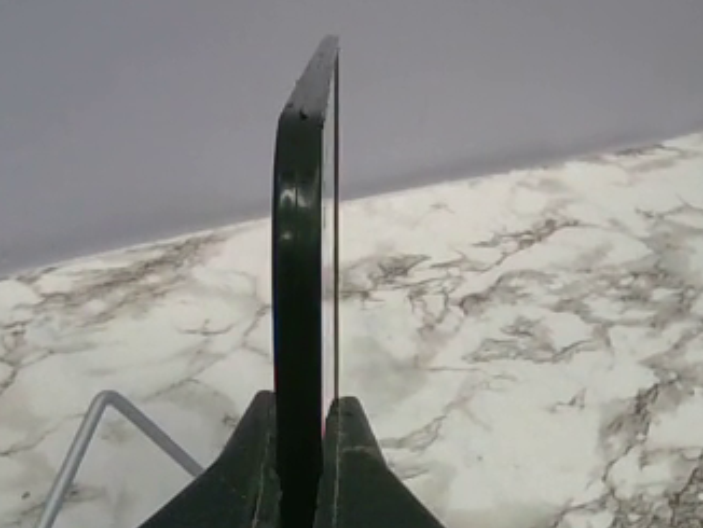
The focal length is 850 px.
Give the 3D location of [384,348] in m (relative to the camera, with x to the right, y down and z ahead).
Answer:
(0.020, 0.051, 0.506)

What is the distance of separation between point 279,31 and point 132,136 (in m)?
0.109

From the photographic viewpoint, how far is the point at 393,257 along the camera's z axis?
580mm

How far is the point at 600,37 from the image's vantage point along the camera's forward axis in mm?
674

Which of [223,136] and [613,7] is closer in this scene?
[223,136]

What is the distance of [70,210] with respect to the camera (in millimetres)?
515

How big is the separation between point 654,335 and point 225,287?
283mm

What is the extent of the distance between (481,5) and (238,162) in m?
0.200

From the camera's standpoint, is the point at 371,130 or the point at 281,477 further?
the point at 371,130

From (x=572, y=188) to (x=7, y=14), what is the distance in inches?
17.62

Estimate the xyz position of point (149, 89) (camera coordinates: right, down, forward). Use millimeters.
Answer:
(-117, -101, 496)

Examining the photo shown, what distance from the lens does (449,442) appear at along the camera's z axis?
453 mm

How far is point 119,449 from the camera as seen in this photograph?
416mm

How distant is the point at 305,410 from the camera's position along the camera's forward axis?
0.335 feet

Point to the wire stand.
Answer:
[63,479]

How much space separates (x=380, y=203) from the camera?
629 millimetres

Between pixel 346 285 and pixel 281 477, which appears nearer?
pixel 281 477

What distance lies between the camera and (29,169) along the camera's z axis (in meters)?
0.485
